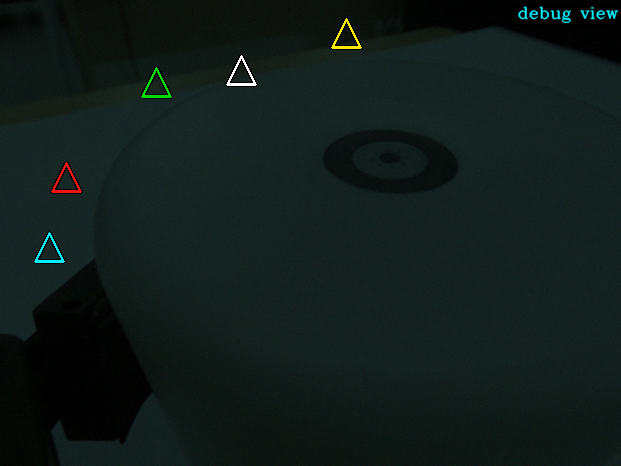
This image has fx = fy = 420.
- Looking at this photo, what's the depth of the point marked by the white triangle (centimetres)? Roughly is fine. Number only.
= 47
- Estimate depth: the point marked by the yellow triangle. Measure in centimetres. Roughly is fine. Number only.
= 184
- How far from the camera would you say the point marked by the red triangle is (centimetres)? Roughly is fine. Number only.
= 28
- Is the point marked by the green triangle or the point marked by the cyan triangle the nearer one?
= point marked by the cyan triangle
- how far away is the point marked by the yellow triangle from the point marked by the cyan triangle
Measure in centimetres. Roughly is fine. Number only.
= 186
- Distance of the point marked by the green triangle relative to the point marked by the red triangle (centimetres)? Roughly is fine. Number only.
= 21
